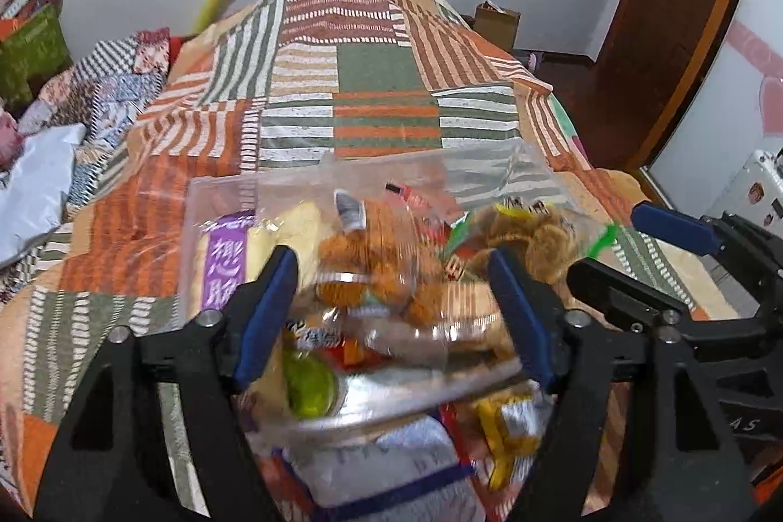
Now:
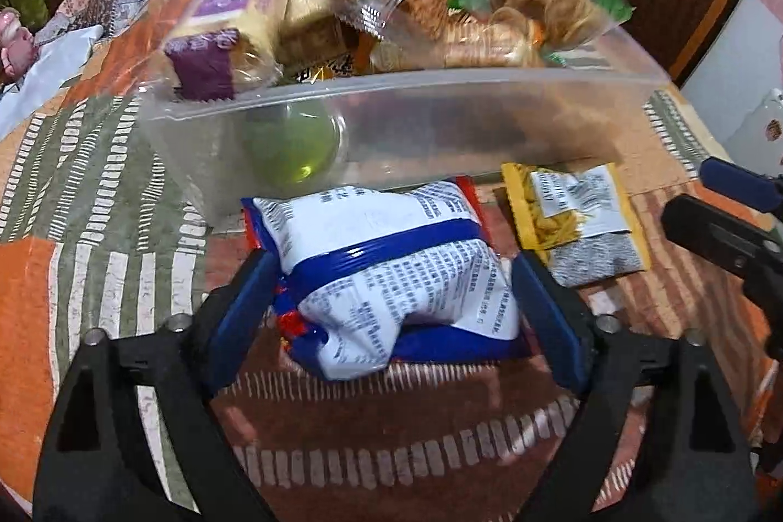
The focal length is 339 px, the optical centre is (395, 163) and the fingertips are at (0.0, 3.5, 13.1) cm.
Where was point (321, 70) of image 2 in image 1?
[316, 318]
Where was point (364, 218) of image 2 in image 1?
[371, 477]
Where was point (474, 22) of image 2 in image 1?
[457, 281]
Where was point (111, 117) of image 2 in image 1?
[118, 320]
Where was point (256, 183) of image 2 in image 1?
[282, 422]
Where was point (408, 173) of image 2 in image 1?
[401, 413]
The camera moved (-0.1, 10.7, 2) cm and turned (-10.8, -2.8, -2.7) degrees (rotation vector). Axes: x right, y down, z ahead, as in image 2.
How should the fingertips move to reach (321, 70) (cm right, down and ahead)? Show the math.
Match in image 1: (316, 318)
Lens distortion: too large to triangulate
Depth by eye: about 17.9 cm
Right of the camera: about -4.1 cm
Down from the camera: about -5.2 cm
Offset = (right, down, depth) - fingertips = (-4.1, -5.2, 17.9) - (0.0, 3.5, 13.1) = (-4.1, -8.7, 4.8) cm
Would closing now pinch that exact spot? no
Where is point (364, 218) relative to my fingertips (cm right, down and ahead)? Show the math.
Match in image 1: (371, 477)
Lens distortion: too large to triangulate
Depth by eye: about 11.3 cm
Right of the camera = (x - centre x) * depth / focal length = (364 - 395) * 11.3 / 339 = -1.0 cm
Down from the camera = (y - centre y) * depth / focal length = (218 - 163) * 11.3 / 339 = 1.8 cm
Offset = (right, down, depth) - fingertips = (-1.0, 1.8, 11.3) - (0.0, 3.5, 13.1) = (-1.0, -1.7, -1.8) cm
Would closing now pinch that exact spot? no
